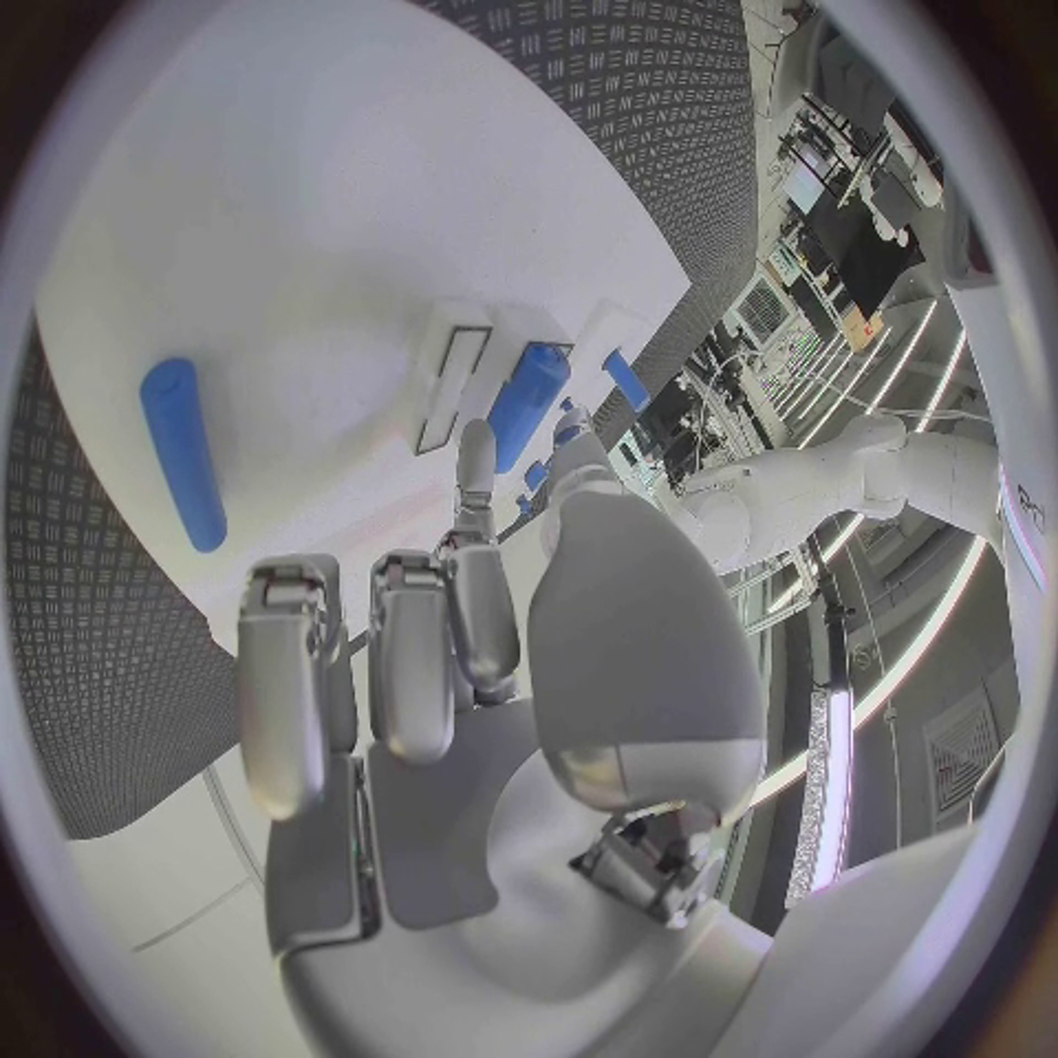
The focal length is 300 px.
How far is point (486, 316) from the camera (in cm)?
10.4
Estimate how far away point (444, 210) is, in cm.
6.7
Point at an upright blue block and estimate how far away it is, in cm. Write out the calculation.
Pixel: (527, 402)
Opposite edges: (501, 392), (543, 417)
Size in the image = sqrt((543 - 501)^2 + (417 - 392)^2) = 49 px
Real size: about 2.2 cm
Distance = focal length * real size / size in the image = 300 * 2.2 / 49 = 13.5 cm
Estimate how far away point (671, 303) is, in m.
0.23
